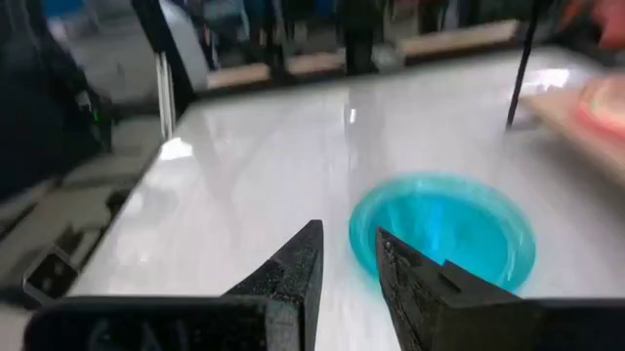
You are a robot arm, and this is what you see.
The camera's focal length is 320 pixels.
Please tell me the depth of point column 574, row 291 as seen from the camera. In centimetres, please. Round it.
24 cm.
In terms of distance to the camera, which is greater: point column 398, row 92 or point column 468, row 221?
Point column 398, row 92.
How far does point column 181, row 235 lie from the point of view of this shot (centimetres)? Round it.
34 cm.
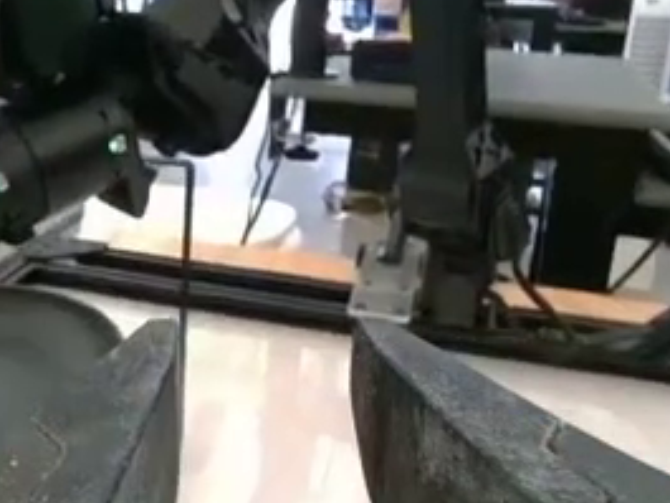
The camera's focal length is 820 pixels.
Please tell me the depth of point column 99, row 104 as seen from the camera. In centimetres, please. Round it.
34 cm.
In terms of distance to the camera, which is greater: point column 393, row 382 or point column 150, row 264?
Point column 150, row 264.
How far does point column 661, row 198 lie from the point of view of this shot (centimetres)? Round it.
95 cm.
